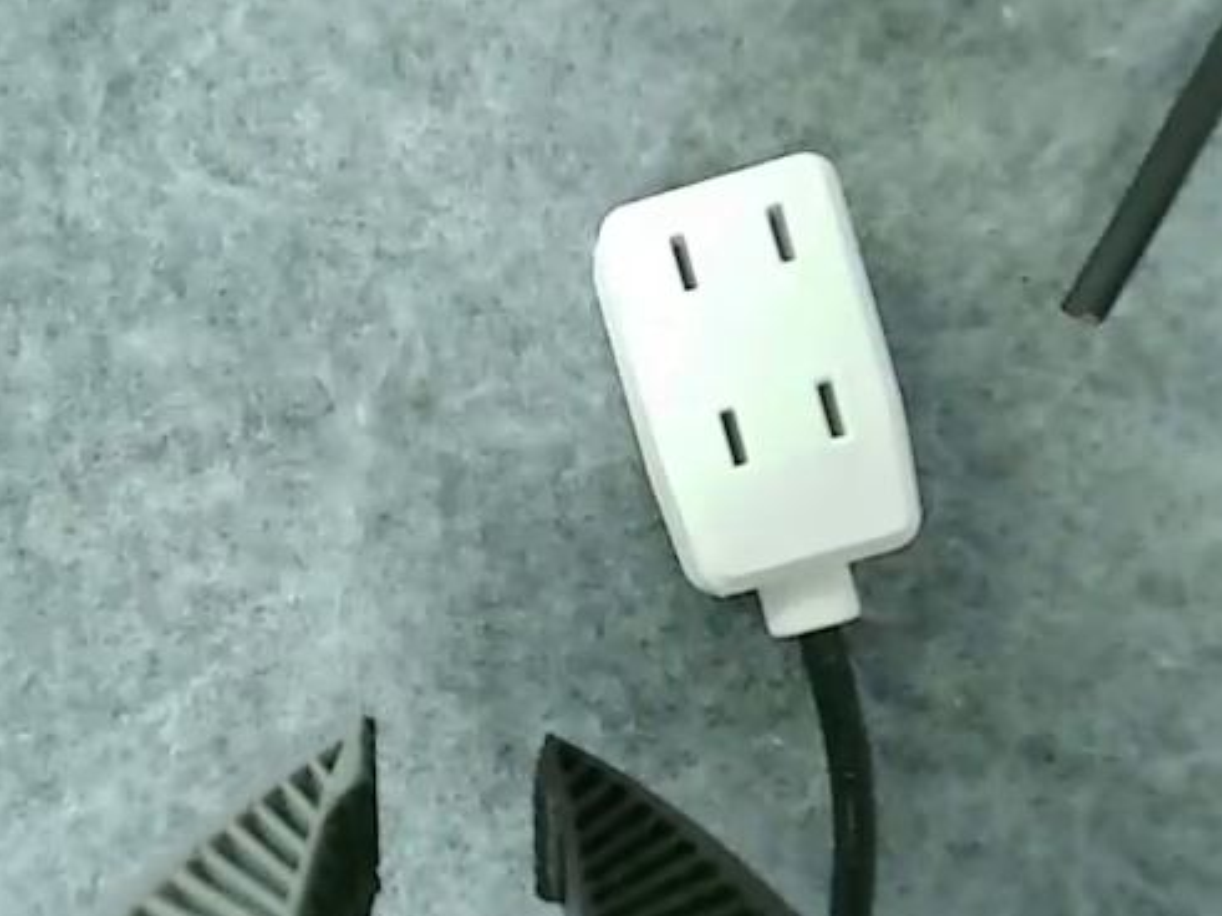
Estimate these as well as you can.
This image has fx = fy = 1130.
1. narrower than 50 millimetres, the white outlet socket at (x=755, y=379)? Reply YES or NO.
YES
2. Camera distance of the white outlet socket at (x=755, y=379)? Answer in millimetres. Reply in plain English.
The z-distance from the camera to the white outlet socket at (x=755, y=379) is 123 millimetres.
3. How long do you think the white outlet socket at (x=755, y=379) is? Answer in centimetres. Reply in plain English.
The actual length of the white outlet socket at (x=755, y=379) is close to 4.4 centimetres.
